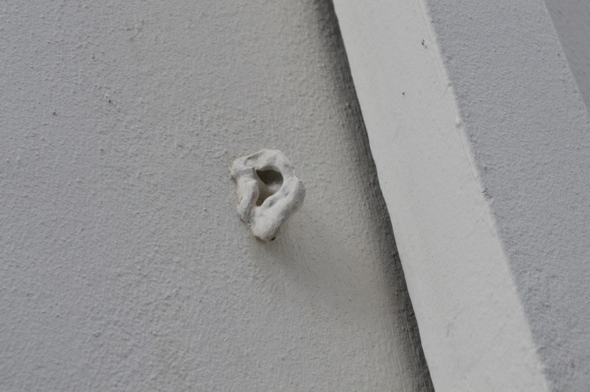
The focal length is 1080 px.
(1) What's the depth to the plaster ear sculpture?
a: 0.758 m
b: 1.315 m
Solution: a
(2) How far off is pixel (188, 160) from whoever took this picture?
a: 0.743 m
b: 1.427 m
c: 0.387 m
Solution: a
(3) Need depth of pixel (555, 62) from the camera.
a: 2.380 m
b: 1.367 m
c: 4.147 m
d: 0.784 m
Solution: d
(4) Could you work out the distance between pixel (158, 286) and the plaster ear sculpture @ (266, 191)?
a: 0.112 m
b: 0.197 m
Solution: a
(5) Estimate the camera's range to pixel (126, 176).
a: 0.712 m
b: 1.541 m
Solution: a
